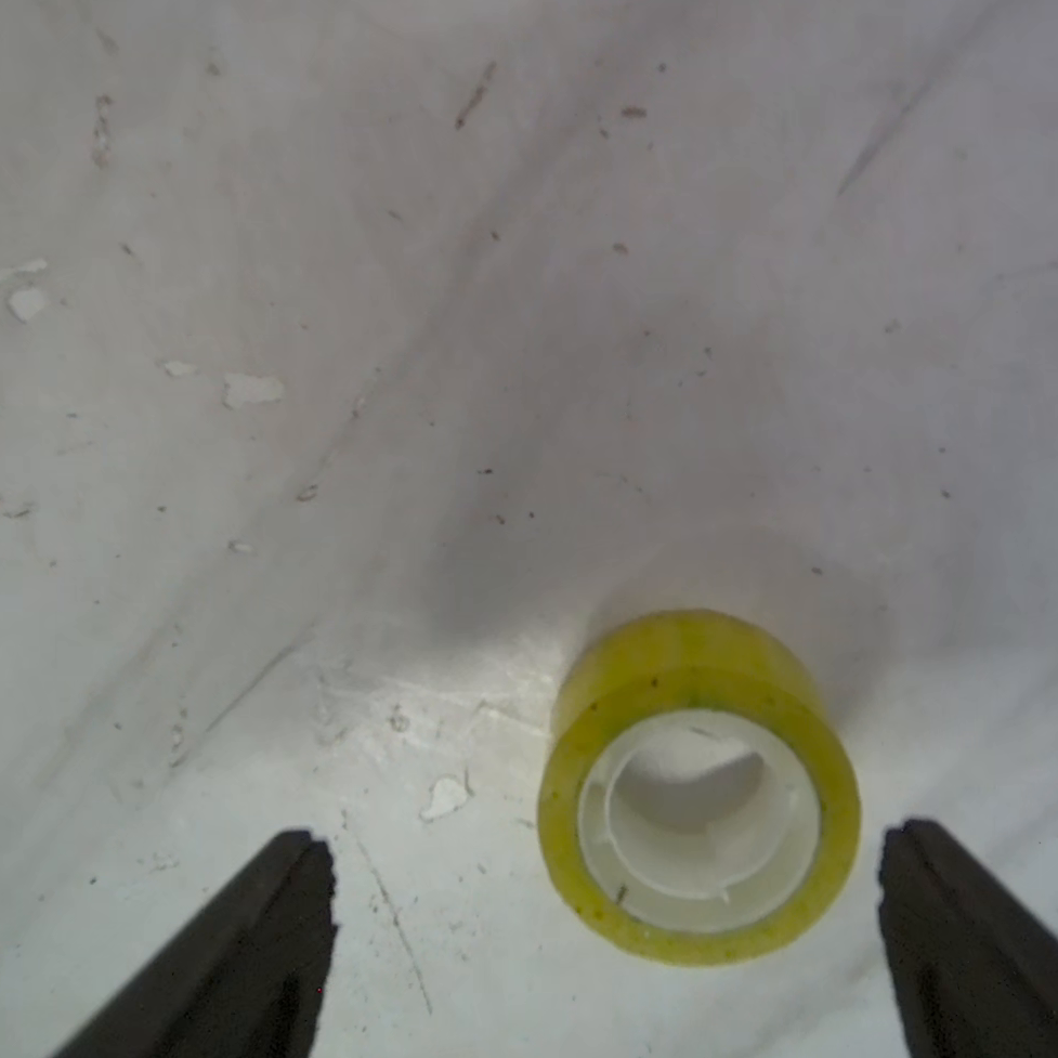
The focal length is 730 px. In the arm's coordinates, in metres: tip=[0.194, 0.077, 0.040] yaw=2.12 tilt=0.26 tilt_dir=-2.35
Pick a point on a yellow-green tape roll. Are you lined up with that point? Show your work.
Yellow-green tape roll: at (696, 786)
Going straight down, the gripper lands at: (609, 796)
Error right in the picture ~ 0.014 m
Error up in the picture ~ -0.009 m
Picture right, in the arm's axes = (cos(yaw), sin(yaw)) = (cos(2.12), sin(2.12)) = (-0.522, 0.853)
Picture up, in the arm's axes = (-sin(yaw), cos(yaw)) = (-0.853, -0.522)
Move = error right * picture right + error up * picture up = 0.014 * (-0.522, 0.853) + (-0.009) * (-0.853, -0.522) = (0.000, 0.017) m
Goal = tip + move = (0.194, 0.077) + (0.000, 0.017) = (0.194, 0.094) m
Distance to move = sqrt(0.000**2 + 0.017**2) = 0.017 m
Lined up (within 0.02 m)? 0.017 < 0.02, so yes
